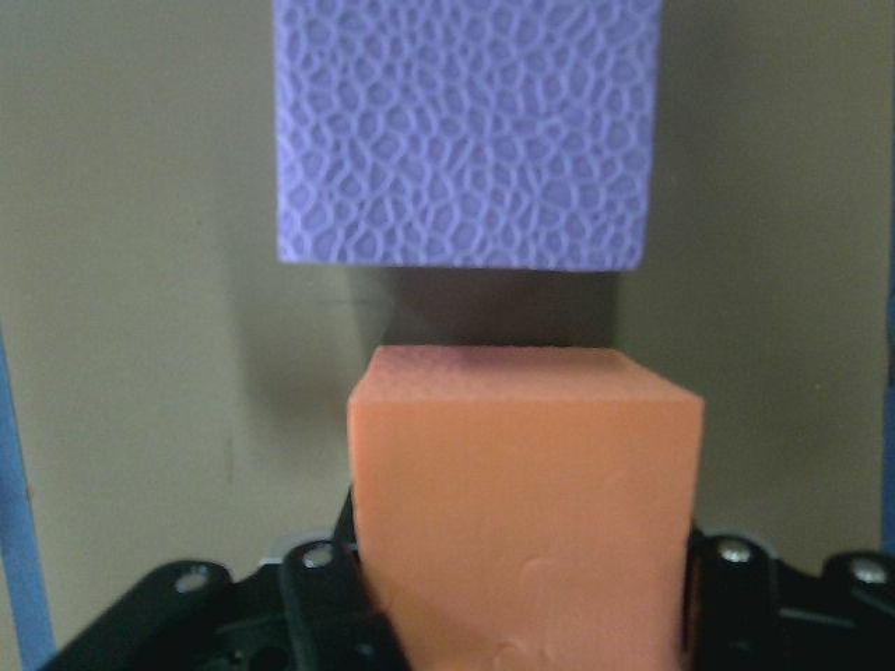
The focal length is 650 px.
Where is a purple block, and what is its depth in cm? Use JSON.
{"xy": [469, 133], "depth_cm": 10.2}
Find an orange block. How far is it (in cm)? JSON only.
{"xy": [525, 489], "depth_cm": 10.8}
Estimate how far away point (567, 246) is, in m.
0.105
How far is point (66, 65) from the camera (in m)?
0.159
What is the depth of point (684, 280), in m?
0.172
